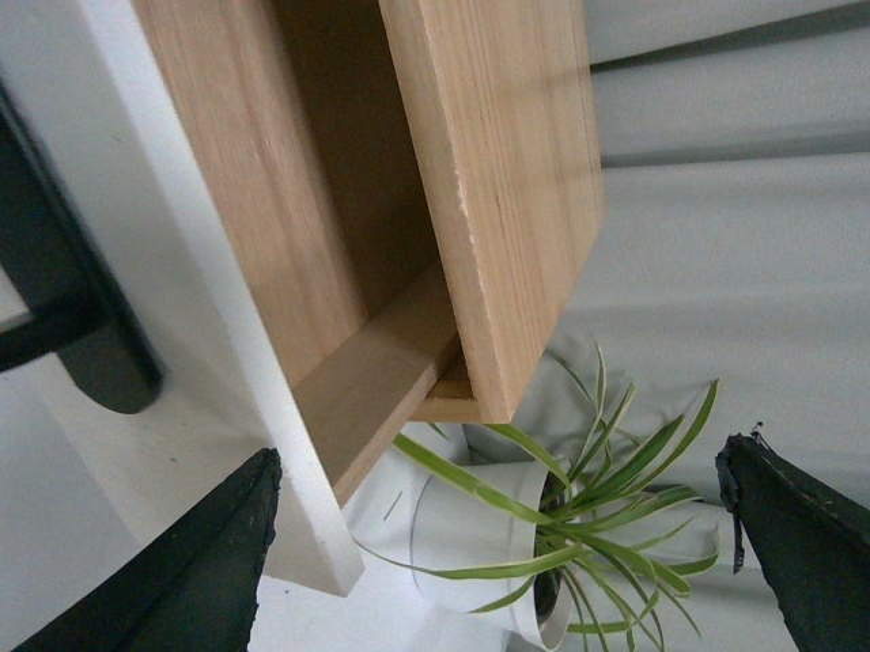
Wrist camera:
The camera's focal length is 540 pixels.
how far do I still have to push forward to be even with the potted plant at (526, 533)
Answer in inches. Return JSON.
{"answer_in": 9}
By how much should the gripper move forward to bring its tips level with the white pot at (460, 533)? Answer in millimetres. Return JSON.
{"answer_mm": 255}
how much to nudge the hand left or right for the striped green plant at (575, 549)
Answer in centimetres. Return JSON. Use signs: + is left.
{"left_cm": -11}
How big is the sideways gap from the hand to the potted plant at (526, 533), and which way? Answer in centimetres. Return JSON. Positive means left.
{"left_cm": -7}
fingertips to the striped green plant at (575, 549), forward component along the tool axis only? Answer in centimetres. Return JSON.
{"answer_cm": 22}
